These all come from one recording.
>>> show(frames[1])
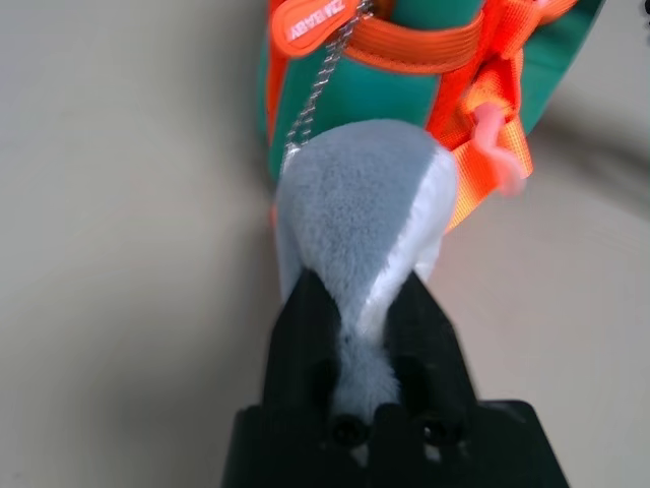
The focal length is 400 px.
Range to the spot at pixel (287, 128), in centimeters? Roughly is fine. 15 centimeters
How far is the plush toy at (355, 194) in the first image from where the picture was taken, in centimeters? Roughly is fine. 11 centimeters
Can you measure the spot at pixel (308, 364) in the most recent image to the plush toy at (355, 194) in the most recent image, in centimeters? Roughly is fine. 5 centimeters
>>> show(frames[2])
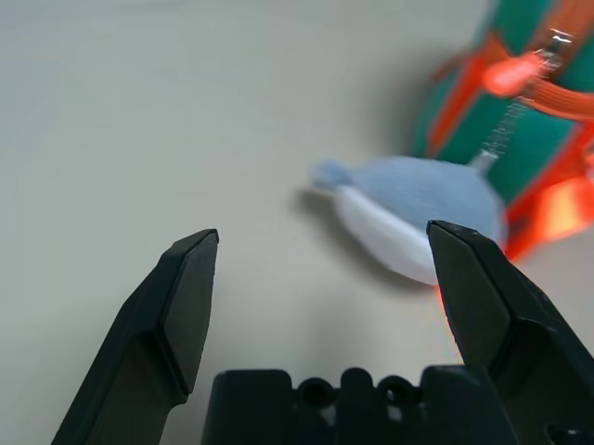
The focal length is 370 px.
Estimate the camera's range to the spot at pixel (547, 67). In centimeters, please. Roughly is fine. 18 centimeters
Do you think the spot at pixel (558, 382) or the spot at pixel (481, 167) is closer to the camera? the spot at pixel (558, 382)
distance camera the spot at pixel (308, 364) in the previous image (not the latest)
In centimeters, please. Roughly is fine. 8 centimeters
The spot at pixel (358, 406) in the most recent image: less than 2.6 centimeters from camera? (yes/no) no
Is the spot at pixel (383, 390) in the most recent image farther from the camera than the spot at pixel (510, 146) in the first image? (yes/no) no
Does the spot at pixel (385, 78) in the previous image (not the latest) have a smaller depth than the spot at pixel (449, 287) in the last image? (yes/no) no
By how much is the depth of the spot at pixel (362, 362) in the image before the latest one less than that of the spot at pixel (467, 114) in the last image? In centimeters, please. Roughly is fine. 13 centimeters
